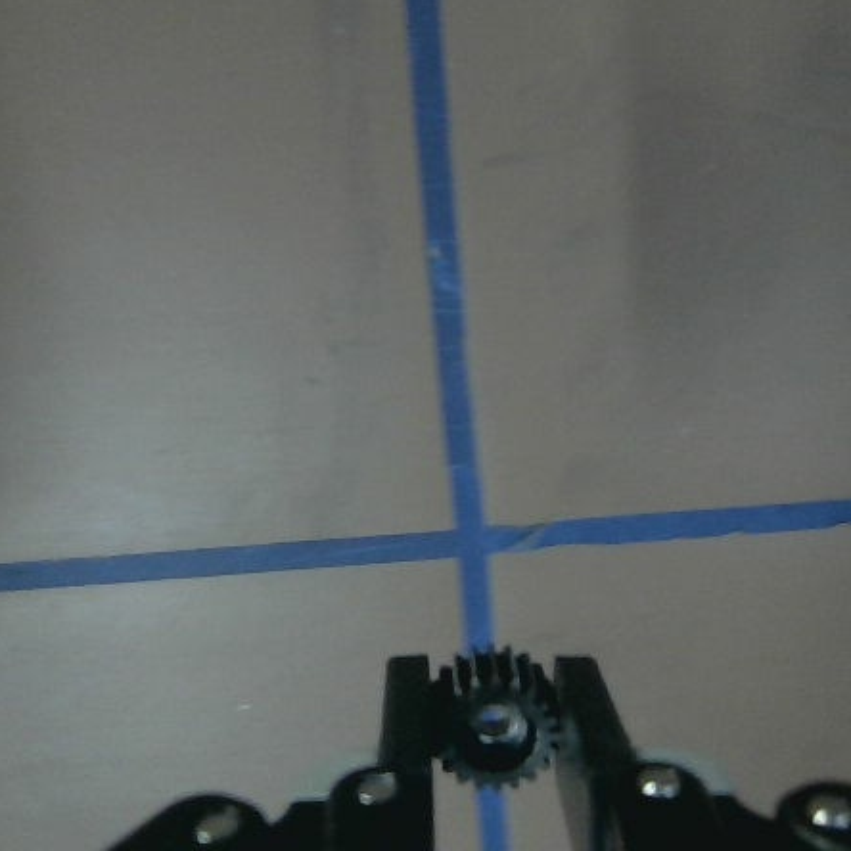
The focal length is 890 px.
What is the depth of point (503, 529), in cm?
29.2
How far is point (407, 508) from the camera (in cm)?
29.0
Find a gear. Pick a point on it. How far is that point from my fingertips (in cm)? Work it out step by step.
Where the fingertips would meet: pixel (491, 711), depth ≈ 16.0 cm
Gear: pixel (495, 696), depth ≈ 14.0 cm
Ahead = object depth − fingertip depth = 14.0 − 16.0 = -2.0 cm
Right of the fingertips ≈ -0.1 cm
Down from the fingertips ≈ -1.0 cm
Distance = √(ahead² + right² + down²) = √((-2.0)² + (-0.1)² + (-1.0)²) = 2.2 cm
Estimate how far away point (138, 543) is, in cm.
29.0
